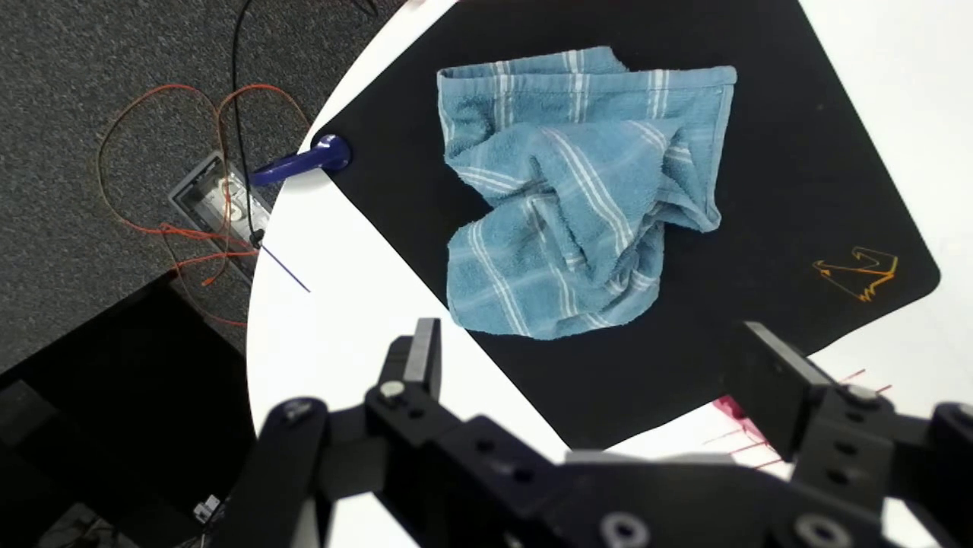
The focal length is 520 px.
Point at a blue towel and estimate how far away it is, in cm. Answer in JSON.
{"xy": [578, 199], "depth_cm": 37.1}
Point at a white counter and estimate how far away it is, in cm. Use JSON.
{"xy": [358, 304], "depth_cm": 52.2}
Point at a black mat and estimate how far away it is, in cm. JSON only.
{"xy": [791, 176], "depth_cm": 41.7}
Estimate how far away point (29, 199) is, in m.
1.364
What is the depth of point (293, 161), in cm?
43.6
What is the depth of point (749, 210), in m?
0.433
